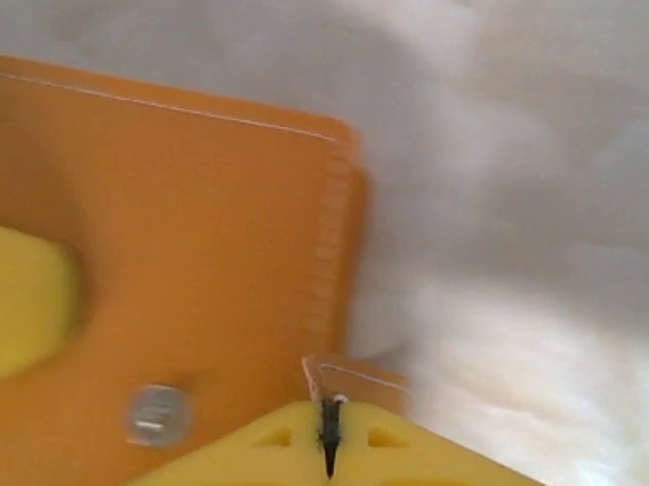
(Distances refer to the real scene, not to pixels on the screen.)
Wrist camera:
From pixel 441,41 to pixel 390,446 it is 7.9cm.
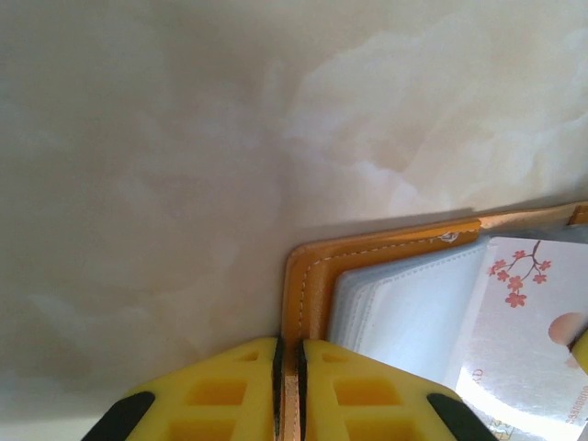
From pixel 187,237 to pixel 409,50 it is 5.7cm.
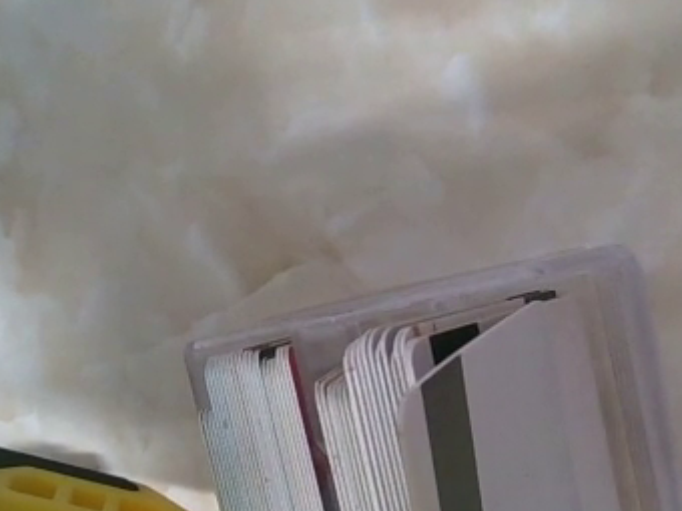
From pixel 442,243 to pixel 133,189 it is 9.8cm.
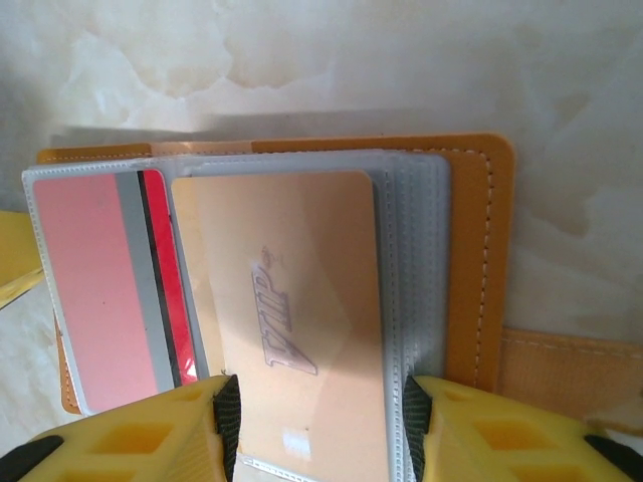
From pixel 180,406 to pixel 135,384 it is 7.3cm.
